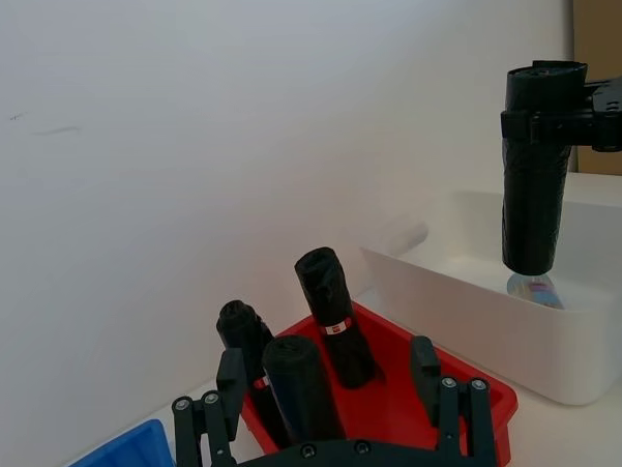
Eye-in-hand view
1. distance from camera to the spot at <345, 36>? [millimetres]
540
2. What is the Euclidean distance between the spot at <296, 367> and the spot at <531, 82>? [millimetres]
247
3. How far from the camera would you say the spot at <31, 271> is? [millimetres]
423
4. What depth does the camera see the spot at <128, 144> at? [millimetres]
444
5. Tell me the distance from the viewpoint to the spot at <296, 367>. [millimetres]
273
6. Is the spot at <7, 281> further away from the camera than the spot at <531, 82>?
yes
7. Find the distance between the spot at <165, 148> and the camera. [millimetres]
462
